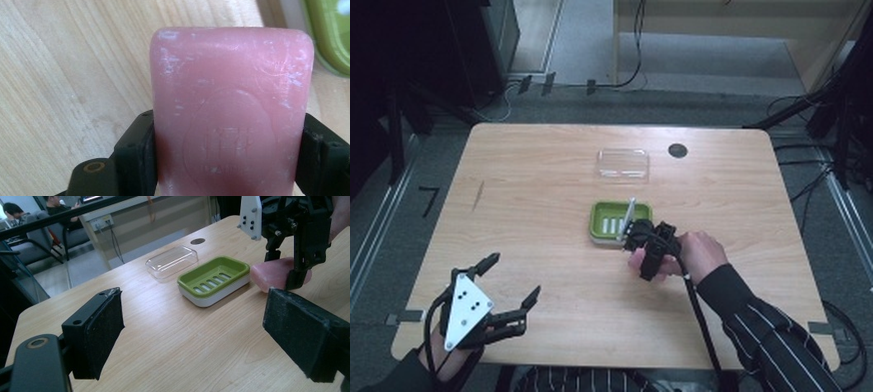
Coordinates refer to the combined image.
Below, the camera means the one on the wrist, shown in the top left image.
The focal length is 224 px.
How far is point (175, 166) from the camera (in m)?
0.07
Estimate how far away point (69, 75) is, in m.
0.12
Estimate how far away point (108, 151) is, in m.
0.13
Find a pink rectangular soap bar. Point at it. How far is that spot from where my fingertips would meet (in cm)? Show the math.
Where the fingertips would meet: at (227, 131), depth ≈ 11.2 cm
Pink rectangular soap bar: at (230, 122), depth ≈ 6.2 cm
Forward = object depth − fingertip depth = 6.2 − 11.2 = -5.0 cm
Right of the fingertips ≈ -0.3 cm
Down from the fingertips ≈ -0.5 cm
Total distance = √(forward² + right² + down²) = √((-5.0)² + (-0.3)² + (-0.5)²) = 5.0 cm
